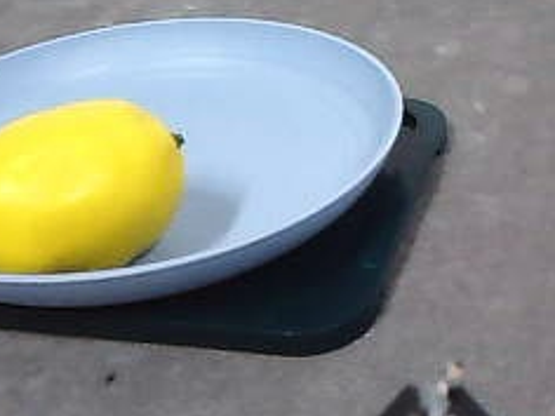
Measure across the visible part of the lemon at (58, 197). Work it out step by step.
Actual span ≈ 5.5 cm
Edges: (58, 106), (58, 271)
Span in the image = 271 - 106 = 165 px
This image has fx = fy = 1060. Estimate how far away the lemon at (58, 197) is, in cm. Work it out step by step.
Distance = focal length × actual span / span in the image = 1060 × 5.5 / 165 = 35.3 cm
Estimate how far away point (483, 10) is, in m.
0.564
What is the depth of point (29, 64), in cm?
45.6
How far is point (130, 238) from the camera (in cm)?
33.9
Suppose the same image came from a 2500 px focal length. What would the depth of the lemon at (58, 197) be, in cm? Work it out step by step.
Distance = focal length × actual span / span in the image = 2500 × 5.5 / 165 = 83.3 cm
